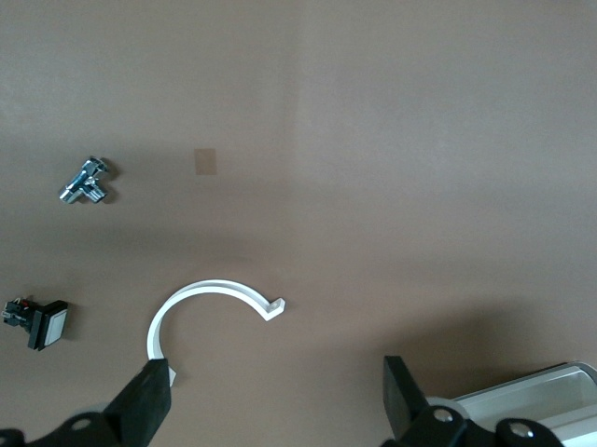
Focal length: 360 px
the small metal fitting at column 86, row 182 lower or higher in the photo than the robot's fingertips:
higher
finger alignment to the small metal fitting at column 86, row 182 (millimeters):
left 227, then up 92
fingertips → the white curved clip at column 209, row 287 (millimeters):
287
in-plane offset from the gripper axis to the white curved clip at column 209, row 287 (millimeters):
left 100, then down 33
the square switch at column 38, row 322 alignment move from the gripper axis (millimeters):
left 288, then down 67
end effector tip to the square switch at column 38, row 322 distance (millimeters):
379
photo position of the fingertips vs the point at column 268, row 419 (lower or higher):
higher
